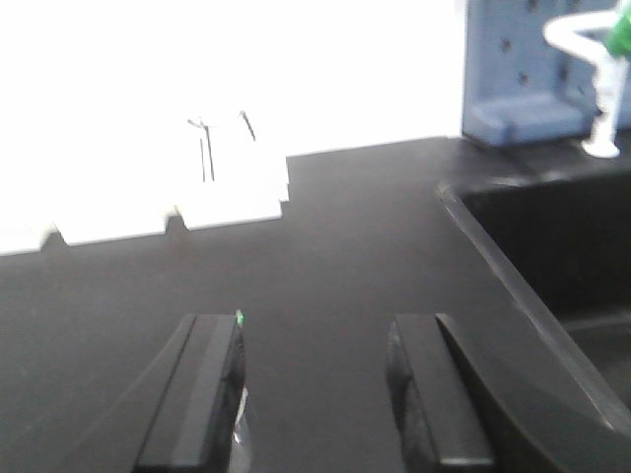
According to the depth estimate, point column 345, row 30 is 28.7 inches from the camera.
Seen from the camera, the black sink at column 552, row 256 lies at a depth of 29.1 inches.
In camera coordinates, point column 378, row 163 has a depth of 30.3 inches.
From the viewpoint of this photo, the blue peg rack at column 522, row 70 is 29.4 inches away.
